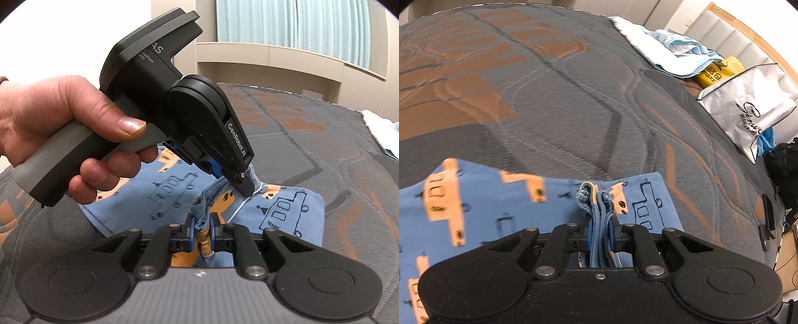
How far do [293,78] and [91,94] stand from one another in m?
2.170

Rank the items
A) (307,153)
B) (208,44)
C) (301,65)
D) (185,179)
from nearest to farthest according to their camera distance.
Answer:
1. (185,179)
2. (307,153)
3. (301,65)
4. (208,44)

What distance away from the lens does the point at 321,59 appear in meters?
1.069

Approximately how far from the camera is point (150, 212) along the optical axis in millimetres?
244

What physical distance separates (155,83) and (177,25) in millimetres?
46

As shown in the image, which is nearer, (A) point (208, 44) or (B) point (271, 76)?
(A) point (208, 44)

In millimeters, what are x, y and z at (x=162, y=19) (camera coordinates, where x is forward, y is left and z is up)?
(85, 25, 99)

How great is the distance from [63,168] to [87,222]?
0.576ft

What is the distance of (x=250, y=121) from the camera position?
0.543 metres

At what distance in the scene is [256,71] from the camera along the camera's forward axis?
1716 mm

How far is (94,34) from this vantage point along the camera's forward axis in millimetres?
1024

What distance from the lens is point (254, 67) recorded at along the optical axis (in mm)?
1688

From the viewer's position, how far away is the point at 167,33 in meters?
0.090

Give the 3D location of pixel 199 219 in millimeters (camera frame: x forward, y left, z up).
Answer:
(120, 1, -30)

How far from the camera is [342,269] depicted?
4.6cm

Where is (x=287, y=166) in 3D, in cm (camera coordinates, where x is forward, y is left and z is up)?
(33.9, -17.3, 1.5)

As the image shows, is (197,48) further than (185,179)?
Yes

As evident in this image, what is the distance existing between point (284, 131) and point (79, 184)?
509 mm

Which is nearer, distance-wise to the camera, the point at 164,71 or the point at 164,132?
the point at 164,71

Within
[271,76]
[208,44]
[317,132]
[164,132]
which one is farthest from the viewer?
[271,76]

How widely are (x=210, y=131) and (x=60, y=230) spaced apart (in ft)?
0.911

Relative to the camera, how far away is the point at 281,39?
1434 millimetres

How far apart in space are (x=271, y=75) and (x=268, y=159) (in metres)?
1.822
